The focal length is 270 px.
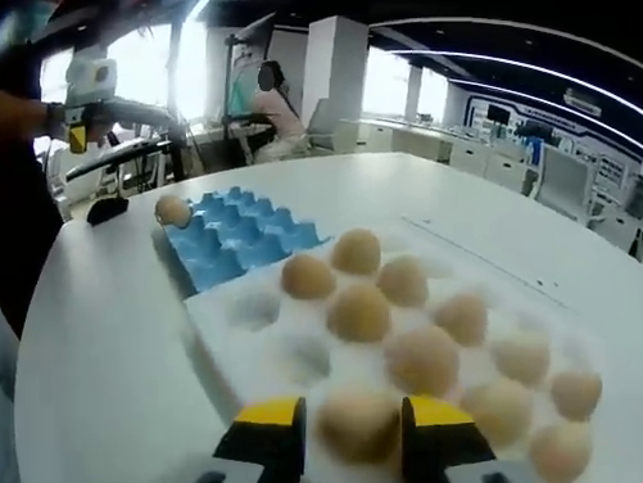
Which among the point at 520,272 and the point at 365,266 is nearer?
the point at 365,266

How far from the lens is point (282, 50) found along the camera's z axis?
3999mm

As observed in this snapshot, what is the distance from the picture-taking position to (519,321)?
0.161m

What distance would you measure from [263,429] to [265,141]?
232.0cm

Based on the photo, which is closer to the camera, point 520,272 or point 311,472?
point 311,472

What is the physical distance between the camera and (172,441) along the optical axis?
0.364 ft

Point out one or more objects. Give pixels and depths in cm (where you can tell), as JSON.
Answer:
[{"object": "white tray", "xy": [247, 341], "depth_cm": 15.2}, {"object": "blue egg tray", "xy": [243, 242]}]

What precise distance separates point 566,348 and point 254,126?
2249 millimetres

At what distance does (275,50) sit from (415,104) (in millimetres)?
3578

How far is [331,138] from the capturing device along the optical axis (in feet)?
6.921

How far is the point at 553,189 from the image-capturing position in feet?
4.157

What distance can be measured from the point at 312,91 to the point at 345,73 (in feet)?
2.040

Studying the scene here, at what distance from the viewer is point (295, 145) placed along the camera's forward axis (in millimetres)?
2023

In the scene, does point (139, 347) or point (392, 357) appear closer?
point (392, 357)

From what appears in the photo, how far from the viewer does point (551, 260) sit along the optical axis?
315 mm

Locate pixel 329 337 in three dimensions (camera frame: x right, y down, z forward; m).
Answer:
(0.004, 0.058, 0.156)

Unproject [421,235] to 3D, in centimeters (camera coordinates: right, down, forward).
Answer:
(13.8, -1.0, 35.5)

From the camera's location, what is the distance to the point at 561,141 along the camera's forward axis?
15.452ft
